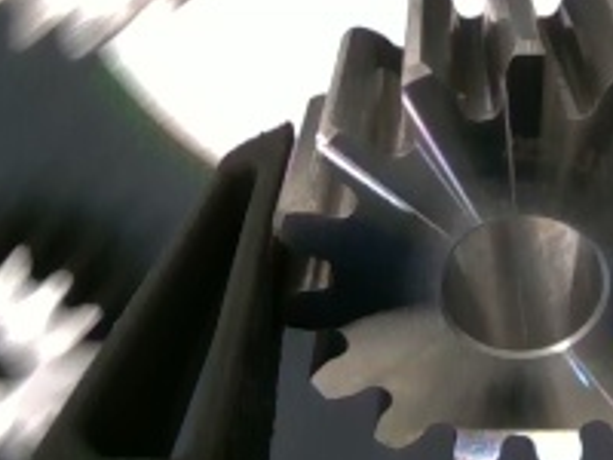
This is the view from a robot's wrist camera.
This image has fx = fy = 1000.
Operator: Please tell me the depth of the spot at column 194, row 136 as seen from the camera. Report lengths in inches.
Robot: 7.1
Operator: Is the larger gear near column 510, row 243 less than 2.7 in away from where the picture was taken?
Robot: no
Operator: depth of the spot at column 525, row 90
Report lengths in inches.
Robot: 3.6
